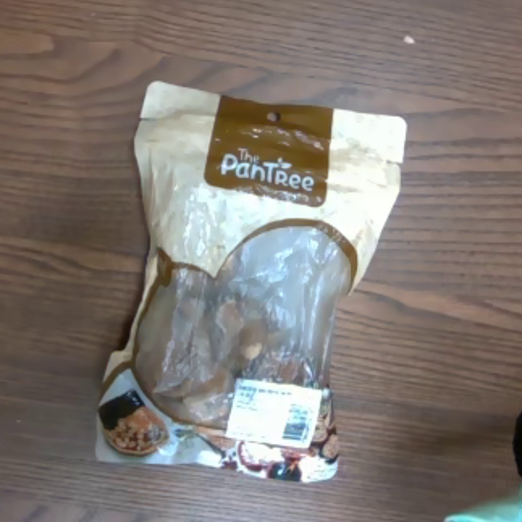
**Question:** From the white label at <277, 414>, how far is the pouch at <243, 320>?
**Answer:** roughly 56 millimeters

